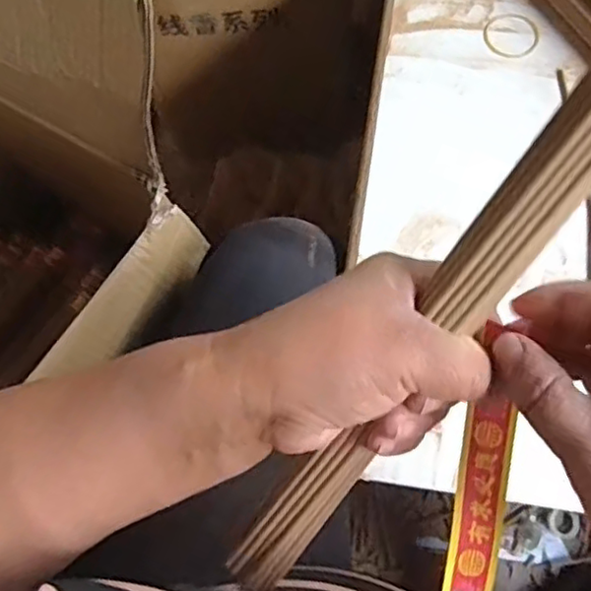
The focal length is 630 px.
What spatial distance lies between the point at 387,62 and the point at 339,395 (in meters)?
0.343

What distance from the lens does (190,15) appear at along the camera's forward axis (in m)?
0.649

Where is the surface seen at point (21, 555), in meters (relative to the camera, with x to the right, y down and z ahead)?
(-0.105, 0.098, 0.270)

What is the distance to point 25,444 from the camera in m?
0.260

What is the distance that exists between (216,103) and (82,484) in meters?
0.663

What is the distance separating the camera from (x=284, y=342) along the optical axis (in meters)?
0.236

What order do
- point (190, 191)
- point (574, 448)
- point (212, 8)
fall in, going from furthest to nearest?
point (190, 191) > point (212, 8) > point (574, 448)

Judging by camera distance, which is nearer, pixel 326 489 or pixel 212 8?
pixel 326 489

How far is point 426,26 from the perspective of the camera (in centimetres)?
49.3

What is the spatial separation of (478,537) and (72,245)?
0.745 meters

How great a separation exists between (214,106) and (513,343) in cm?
69.1

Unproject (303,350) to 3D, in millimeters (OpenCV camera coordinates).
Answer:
(4, 18, 231)

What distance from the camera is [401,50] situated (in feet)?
1.589

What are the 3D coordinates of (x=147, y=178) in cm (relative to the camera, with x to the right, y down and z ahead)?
(-11.5, -9.3, 49.6)

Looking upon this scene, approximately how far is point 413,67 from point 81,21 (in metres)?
0.245

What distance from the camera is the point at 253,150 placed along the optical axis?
82.6 centimetres

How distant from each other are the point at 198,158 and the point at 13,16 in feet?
1.485

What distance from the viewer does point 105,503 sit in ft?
0.881

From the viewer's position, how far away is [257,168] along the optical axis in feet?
2.732

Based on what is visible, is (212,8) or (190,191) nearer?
(212,8)

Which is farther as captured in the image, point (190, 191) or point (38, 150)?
point (190, 191)

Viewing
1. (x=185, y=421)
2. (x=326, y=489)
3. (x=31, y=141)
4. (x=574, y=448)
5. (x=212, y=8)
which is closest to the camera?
(x=574, y=448)

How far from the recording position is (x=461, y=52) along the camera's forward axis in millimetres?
481
